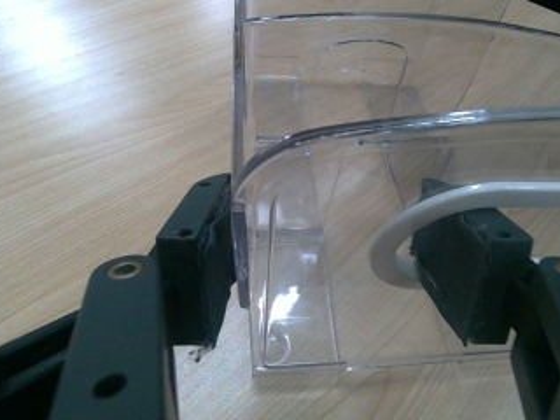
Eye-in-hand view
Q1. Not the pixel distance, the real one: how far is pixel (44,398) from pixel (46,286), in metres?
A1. 0.151 metres

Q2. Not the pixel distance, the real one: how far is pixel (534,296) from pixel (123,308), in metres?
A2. 0.074 metres

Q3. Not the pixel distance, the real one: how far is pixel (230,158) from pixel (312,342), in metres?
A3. 0.133 metres

